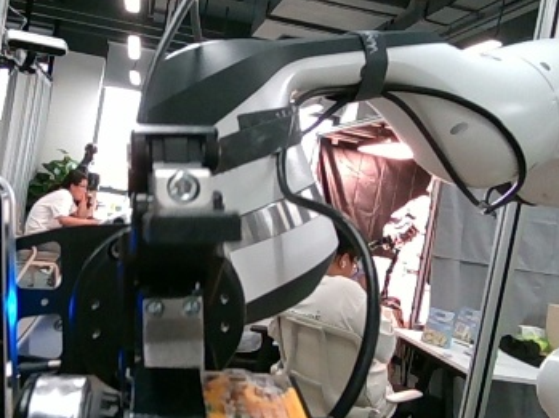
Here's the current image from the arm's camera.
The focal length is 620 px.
Tell me how far into the scene point (64,389) sits, measured from the camera. around 0.128 meters
Identify whichever of point (152,396) and point (393,92) lies farther from the camera. point (393,92)
How far would I have to move to get from point (245,80) to point (64,389) in a straight line? around 0.258 meters
Need depth of point (50,412) from the camera. around 0.123 meters
